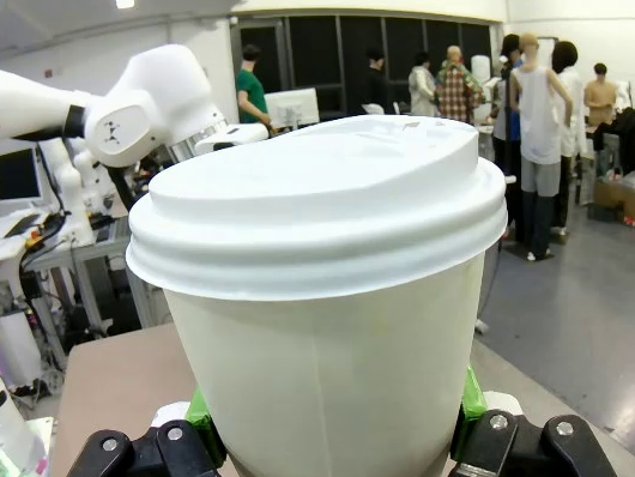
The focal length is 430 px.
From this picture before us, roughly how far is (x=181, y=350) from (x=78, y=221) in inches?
57.38

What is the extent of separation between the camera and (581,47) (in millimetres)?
4964

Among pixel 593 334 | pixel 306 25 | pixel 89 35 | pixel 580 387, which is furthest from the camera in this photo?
pixel 306 25

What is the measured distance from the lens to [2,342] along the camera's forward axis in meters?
1.900

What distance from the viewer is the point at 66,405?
68.4cm

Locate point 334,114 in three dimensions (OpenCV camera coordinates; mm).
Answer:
(265, -1883, 6448)

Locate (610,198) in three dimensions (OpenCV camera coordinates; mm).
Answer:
(3097, -446, 3883)

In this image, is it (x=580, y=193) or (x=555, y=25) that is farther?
(x=555, y=25)

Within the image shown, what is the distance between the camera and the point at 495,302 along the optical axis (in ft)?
8.265

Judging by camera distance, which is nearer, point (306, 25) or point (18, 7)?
point (18, 7)

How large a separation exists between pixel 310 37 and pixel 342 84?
0.858 metres

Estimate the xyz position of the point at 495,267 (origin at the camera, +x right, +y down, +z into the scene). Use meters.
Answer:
(1.278, 0.205, 2.956)

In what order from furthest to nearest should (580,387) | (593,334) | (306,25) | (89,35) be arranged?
(306,25) > (89,35) > (593,334) > (580,387)

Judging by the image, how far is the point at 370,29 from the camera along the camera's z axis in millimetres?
6237

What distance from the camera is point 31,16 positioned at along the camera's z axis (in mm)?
3347

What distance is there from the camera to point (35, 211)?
8.215 ft

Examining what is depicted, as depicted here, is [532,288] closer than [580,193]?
Yes

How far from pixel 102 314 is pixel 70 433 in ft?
6.472

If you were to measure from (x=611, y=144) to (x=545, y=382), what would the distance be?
301.9cm

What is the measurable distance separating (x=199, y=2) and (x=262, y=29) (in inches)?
48.67

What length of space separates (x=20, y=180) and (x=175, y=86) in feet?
8.902

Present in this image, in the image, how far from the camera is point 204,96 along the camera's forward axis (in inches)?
20.56

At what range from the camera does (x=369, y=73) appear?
14.759ft
